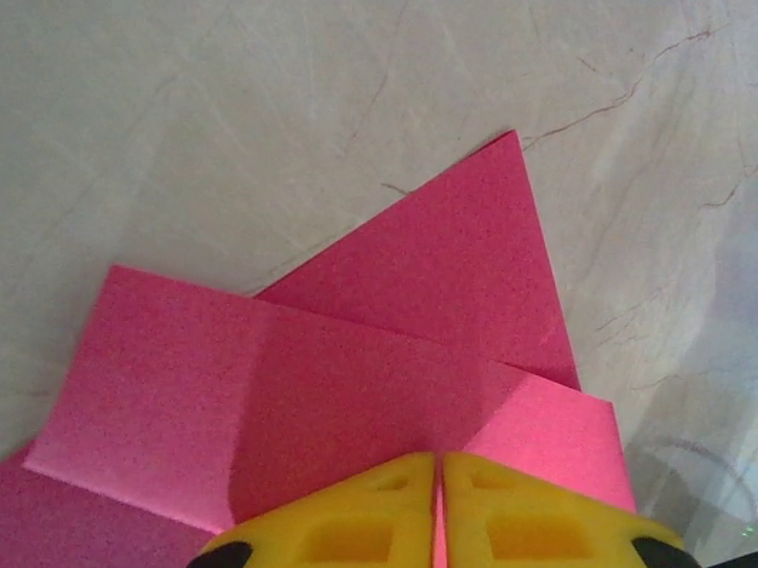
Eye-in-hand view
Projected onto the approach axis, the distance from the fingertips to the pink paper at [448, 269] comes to 1.0 centimeters.
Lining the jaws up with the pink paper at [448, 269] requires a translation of 0.2 centimeters right and 3.4 centimeters up.
